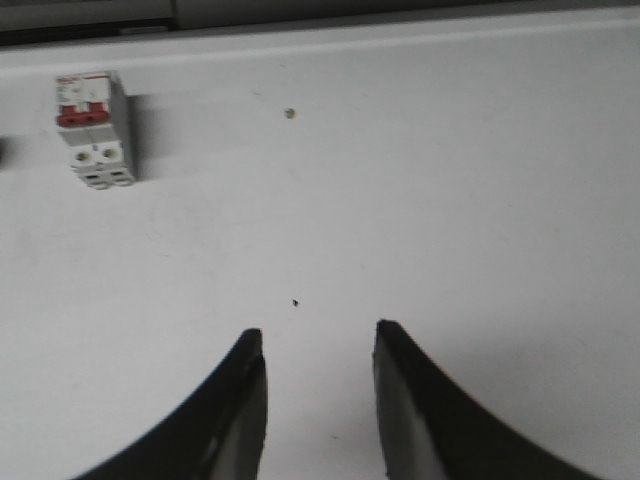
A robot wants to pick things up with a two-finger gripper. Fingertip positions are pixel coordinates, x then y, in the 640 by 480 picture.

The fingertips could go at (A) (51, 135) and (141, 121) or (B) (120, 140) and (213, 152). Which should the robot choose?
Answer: A

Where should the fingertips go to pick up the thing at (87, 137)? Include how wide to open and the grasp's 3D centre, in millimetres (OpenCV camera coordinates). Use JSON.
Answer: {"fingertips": [[54, 118], [137, 113]], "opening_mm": 57, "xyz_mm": [-160, -81, 359]}

